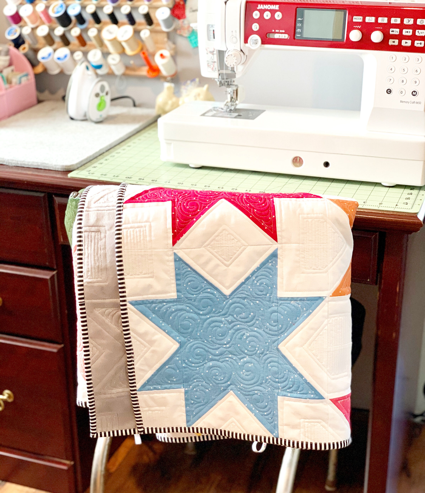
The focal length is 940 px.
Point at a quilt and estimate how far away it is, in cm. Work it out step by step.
Pixel: (214, 313)
Edge pixels: (74, 266), (349, 359)
Size in the image = √((349 - 74)² + (359 - 266)²) = 290 px
Actual size ≈ 38.6 cm
Distance from the camera = focal length × actual size / size in the image = 940 × 38.6 / 290 = 125.1 cm
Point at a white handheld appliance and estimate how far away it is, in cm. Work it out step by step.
Pixel: (87, 94)
Edge pixels: (80, 60), (92, 121)
Size in the image = √((92 - 80)² + (121 - 60)²) = 62 px
Actual size ≈ 12.1 cm
Distance from the camera = focal length × actual size / size in the image = 940 × 12.1 / 62 = 183.5 cm
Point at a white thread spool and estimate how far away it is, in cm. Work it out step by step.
Pixel: (129, 40)
Edge pixels: (121, 26), (136, 54)
Size in the image = √((136 - 121)² + (54 - 26)²) = 32 px
Actual size ≈ 6.4 cm
Distance from the camera = focal length × actual size / size in the image = 940 × 6.4 / 32 = 188.0 cm
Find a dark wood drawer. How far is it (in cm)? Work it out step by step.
Pixel: (364, 257)
Edge pixels: (364, 283), (366, 231)
Size in the image = √((366 - 364)² + (283 - 231)²) = 52 px
Actual size ≈ 7.8 cm
Distance from the camera = focal length × actual size / size in the image = 940 × 7.8 / 52 = 141.0 cm
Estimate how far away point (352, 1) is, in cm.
146.1
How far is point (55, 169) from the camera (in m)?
1.601
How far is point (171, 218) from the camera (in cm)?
122.9
